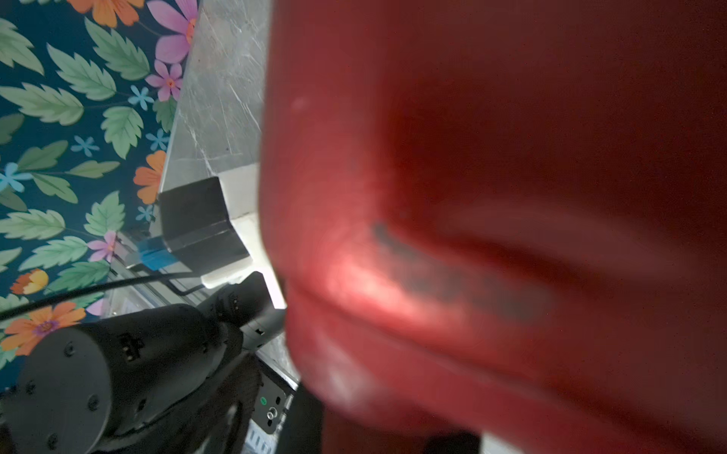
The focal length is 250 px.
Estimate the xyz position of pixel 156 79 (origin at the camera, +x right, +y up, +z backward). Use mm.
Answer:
(-371, 219, -424)

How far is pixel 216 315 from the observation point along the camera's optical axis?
7.64 inches

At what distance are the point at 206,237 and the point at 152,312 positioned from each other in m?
0.102

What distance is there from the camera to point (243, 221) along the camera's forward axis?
112mm

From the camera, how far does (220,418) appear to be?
0.076 meters

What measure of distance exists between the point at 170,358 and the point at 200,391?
12.0 centimetres

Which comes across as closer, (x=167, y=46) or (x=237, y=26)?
(x=237, y=26)

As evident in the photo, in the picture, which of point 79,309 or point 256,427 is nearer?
point 256,427

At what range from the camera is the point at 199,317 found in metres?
0.181

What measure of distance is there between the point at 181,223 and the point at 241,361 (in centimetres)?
6.1

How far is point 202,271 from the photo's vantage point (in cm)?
12.3

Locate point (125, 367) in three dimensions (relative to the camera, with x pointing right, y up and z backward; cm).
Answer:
(-13.3, -7.3, -13.3)

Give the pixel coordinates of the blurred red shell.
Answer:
(511, 157)

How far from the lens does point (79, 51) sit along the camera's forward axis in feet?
1.137

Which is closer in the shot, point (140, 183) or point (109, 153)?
point (109, 153)

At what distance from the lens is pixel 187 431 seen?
6.1 cm

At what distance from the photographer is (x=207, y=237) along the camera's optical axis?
0.109 m

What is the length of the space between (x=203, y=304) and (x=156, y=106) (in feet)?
1.382
